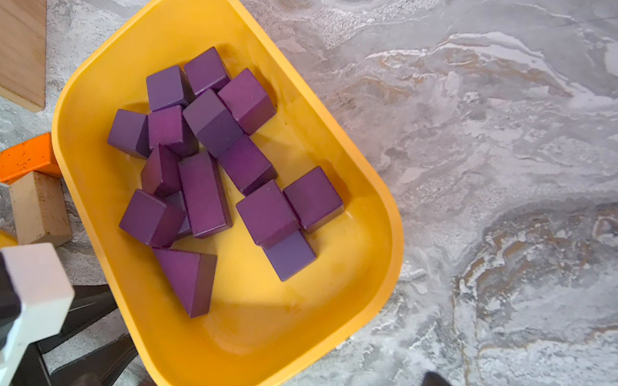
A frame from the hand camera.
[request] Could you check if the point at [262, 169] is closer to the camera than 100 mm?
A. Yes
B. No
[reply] B
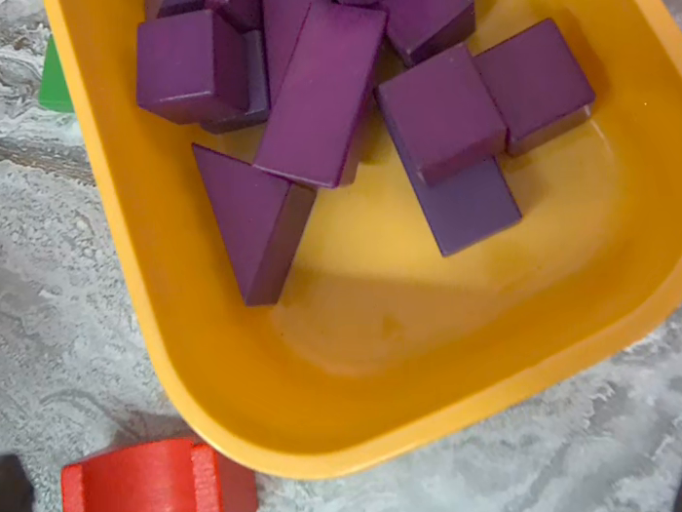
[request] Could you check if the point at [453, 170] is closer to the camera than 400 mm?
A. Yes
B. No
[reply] A
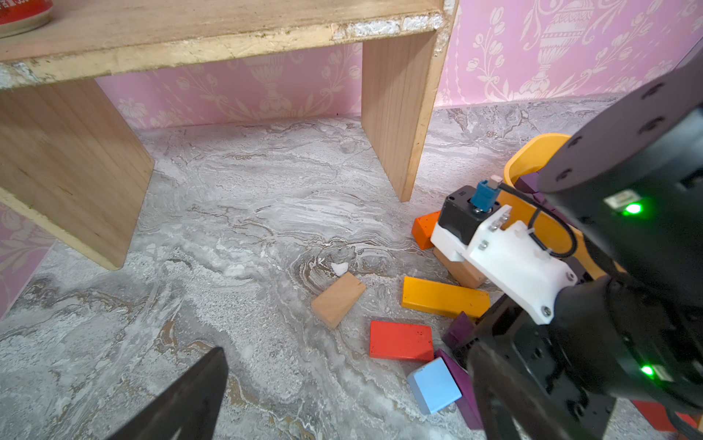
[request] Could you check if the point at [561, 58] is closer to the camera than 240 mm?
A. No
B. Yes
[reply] A
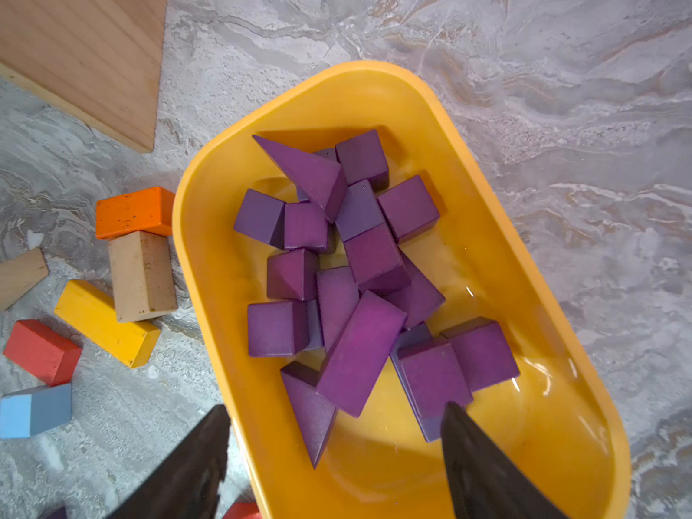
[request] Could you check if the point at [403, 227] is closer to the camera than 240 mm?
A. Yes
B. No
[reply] A
